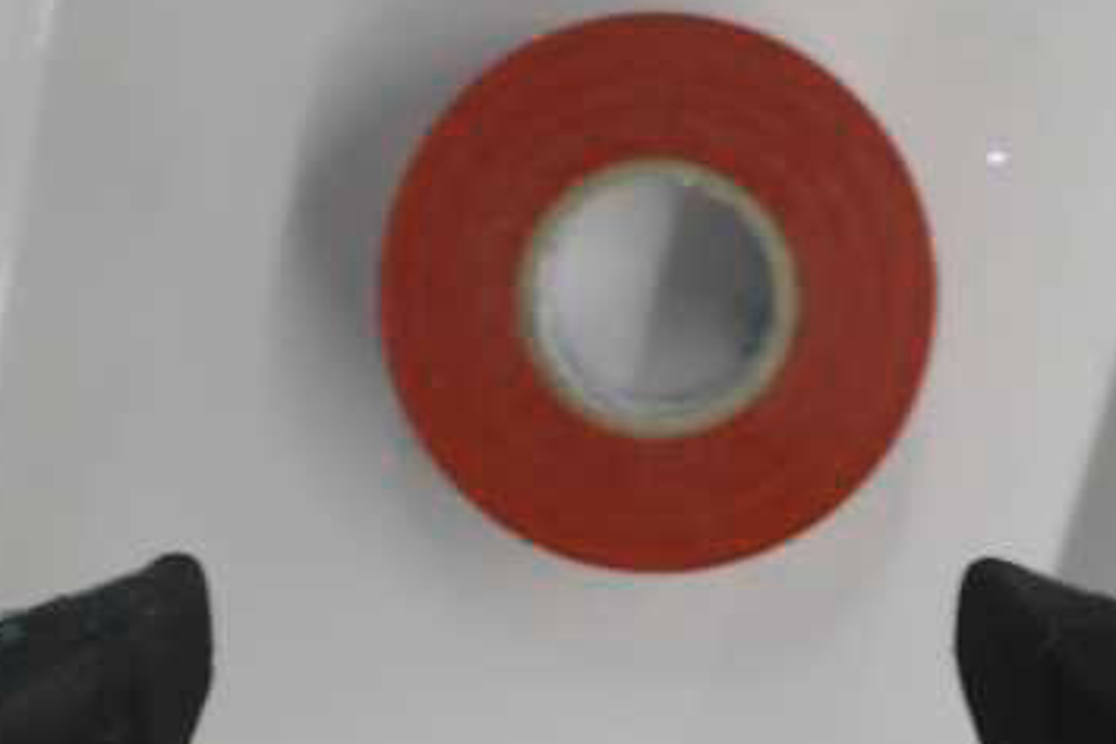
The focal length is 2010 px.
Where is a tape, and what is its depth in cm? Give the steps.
Pixel: (685, 477)
Opposite edges: (657, 14), (657, 569)
Size in the image = 569 - 14 = 555 px
True size: about 7.0 cm
Depth = focal length * true size / size in the image = 2010 * 7.0 / 555 = 25.4 cm
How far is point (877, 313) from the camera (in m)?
0.26
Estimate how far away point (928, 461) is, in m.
0.28
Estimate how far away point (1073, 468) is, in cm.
27.9
